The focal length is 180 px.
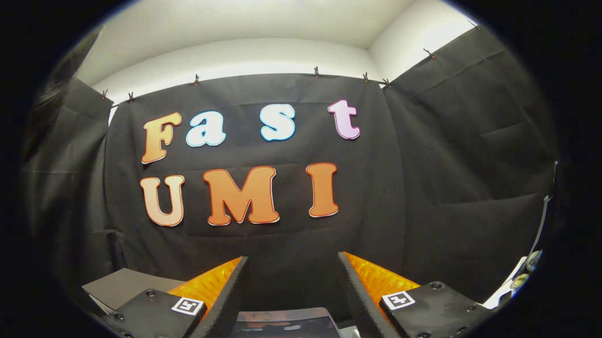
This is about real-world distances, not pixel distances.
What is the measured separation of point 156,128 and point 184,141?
0.860 feet

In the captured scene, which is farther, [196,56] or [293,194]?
[196,56]

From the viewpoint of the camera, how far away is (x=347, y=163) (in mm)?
1034

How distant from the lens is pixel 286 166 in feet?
3.148

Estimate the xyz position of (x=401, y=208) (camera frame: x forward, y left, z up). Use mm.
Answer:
(1044, -664, -286)

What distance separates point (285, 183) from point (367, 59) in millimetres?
2337

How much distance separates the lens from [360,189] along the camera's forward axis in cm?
102.2

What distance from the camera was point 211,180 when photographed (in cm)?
85.9

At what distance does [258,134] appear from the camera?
969mm

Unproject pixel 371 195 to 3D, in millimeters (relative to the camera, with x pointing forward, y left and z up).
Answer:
(1026, -422, -176)

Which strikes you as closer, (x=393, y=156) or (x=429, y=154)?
(x=429, y=154)

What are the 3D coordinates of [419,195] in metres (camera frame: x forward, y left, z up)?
(0.957, -0.742, -0.176)

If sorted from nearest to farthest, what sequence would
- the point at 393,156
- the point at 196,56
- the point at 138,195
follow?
the point at 138,195
the point at 393,156
the point at 196,56

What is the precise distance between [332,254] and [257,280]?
458mm

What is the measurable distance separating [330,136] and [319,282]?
0.992 metres

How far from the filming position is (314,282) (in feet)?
2.852

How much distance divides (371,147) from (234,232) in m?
0.980

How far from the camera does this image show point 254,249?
2.778 ft

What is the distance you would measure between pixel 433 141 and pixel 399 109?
1.253 ft

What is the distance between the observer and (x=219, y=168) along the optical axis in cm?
88.5

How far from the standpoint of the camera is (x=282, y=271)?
2.790ft

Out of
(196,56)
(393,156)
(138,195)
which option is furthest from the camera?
(196,56)
